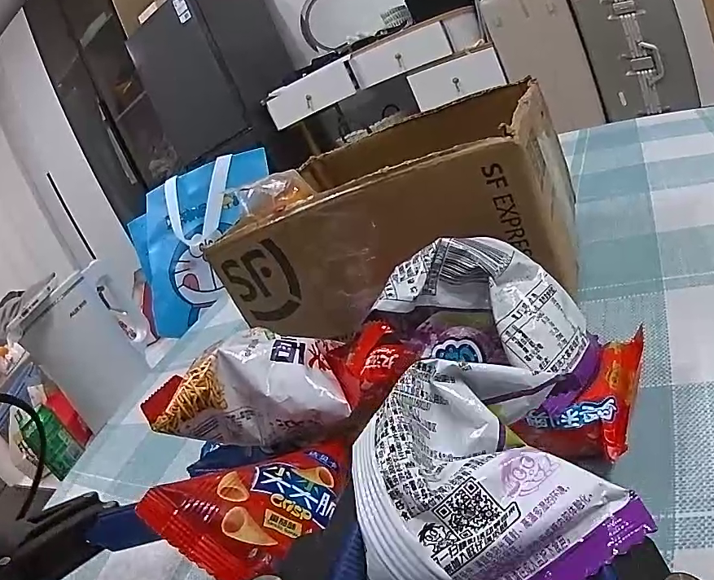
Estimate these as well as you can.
> Compute the norm of the vector from the white-and-purple snack bag at column 471, row 505 to pixel column 69, row 495.
about 0.467 m
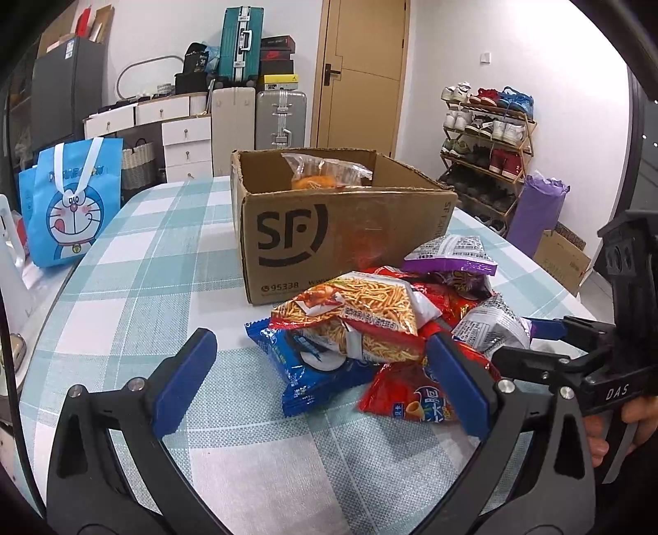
> Compute the norm of the vector from pixel column 336, row 383 to the cardboard box at column 341, row 243.
about 0.136 m
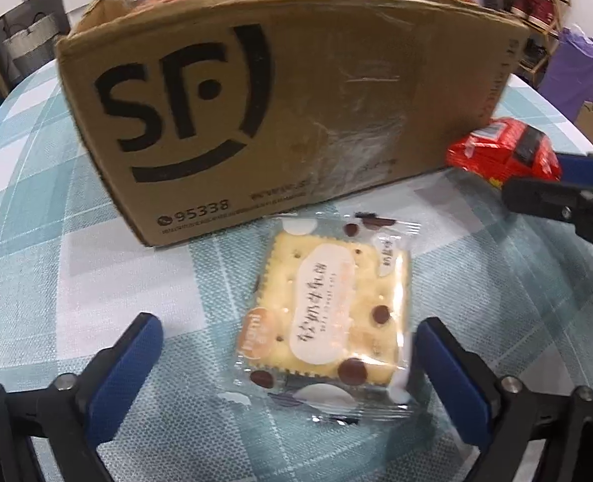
> Compute the norm of the vector from the cardboard box at column 298, row 116 to pixel column 513, row 67.
about 0.157 m
